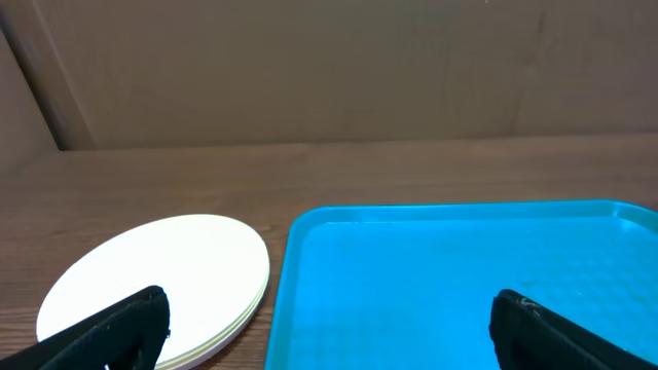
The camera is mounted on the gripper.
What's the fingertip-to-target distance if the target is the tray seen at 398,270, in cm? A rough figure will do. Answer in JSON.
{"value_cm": 25}

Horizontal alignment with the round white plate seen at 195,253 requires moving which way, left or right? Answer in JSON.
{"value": "left"}

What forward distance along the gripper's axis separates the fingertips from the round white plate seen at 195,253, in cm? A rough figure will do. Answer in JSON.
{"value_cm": 21}

